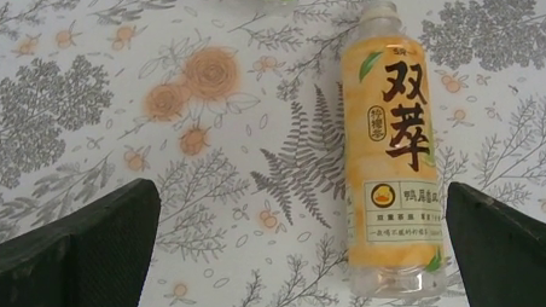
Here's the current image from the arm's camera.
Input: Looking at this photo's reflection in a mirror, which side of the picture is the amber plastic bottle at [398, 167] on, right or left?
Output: Left.
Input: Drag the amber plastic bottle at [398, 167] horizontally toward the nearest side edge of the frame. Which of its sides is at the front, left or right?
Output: Right.
